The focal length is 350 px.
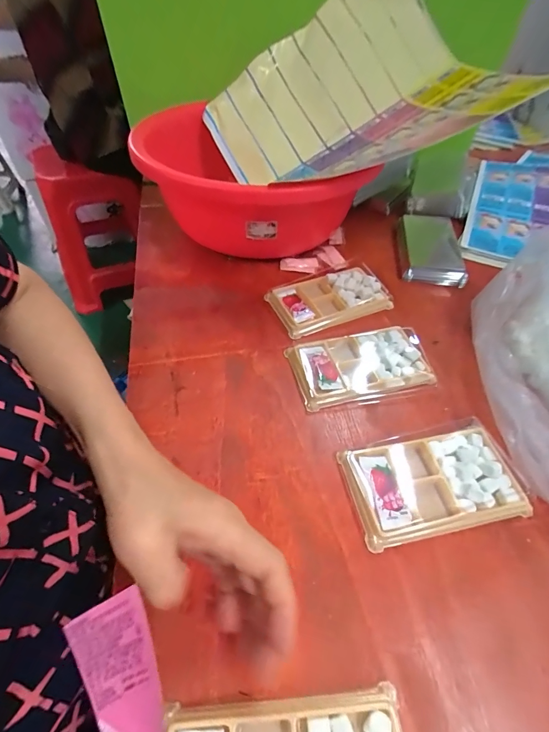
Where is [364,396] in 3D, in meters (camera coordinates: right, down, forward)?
(0.086, 0.029, 0.337)

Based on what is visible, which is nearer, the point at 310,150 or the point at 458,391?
the point at 458,391

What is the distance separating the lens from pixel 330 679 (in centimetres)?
21.5

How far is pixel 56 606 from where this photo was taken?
0.792 feet

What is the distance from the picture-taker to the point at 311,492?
284mm

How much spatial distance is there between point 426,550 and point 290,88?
1.939 feet

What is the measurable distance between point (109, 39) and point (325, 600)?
0.764 m

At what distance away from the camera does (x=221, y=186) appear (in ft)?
1.170

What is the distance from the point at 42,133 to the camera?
1.291 meters

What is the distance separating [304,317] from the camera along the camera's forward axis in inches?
15.69

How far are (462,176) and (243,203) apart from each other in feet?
1.369

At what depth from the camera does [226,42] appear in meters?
0.375

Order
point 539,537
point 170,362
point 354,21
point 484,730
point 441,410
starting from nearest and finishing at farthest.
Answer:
point 484,730, point 539,537, point 441,410, point 170,362, point 354,21

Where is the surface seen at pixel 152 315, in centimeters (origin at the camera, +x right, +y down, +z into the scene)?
(-14.3, -5.9, 41.4)

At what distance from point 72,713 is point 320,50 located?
75.9 centimetres

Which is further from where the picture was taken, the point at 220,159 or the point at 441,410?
the point at 220,159

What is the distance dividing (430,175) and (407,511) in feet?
1.758

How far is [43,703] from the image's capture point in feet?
0.764

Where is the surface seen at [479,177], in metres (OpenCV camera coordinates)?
(0.329, -0.302, 0.566)

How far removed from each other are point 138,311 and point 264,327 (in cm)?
15.0

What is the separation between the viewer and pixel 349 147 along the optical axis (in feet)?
1.470

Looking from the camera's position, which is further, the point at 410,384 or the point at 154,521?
the point at 410,384

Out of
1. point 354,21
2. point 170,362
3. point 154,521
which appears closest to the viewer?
point 154,521
